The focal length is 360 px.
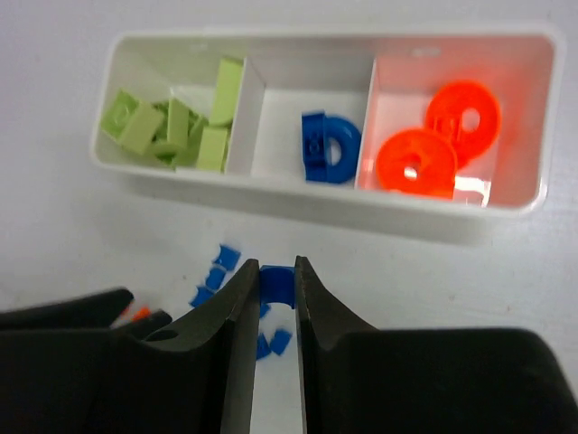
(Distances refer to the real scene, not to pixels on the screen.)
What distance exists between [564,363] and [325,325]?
0.21 meters

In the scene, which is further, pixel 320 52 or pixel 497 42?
pixel 320 52

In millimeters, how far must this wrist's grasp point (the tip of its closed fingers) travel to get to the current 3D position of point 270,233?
118

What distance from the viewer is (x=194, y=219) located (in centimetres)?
28.6

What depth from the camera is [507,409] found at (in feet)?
0.10

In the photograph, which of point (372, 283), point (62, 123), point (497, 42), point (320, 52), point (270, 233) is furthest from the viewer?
point (62, 123)

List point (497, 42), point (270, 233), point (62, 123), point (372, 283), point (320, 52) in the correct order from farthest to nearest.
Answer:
point (62, 123)
point (270, 233)
point (372, 283)
point (320, 52)
point (497, 42)

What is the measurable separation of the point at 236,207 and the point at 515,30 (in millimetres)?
202

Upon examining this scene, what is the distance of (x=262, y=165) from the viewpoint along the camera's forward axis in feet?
0.88

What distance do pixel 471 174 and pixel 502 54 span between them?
0.07 m

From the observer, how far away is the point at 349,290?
9.69 inches

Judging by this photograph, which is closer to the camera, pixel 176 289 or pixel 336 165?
pixel 336 165

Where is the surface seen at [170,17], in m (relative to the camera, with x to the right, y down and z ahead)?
(-0.106, -0.178, 0.312)

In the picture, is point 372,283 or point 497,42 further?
point 372,283

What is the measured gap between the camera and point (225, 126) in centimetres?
24.5

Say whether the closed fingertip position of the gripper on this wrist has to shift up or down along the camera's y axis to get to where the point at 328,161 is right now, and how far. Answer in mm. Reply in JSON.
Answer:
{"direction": "up", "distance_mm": 58}

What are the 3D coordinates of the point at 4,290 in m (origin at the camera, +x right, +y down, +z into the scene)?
(-0.277, 0.069, 0.341)

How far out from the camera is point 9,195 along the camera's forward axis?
13.79 inches

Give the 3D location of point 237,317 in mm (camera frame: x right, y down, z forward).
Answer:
(-13, 23, 85)

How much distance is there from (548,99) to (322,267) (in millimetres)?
159

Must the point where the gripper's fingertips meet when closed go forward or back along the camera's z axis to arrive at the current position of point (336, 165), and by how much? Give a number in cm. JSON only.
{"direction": "forward", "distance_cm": 8.9}

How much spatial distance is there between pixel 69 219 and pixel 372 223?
0.888ft

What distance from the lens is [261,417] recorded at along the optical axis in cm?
25.6

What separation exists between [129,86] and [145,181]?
3.05 inches

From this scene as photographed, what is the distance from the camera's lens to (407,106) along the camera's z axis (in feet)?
0.79

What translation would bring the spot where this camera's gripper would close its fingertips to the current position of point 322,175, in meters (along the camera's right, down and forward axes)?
(0.027, -0.048, 0.090)

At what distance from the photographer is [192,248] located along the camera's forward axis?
28.5cm
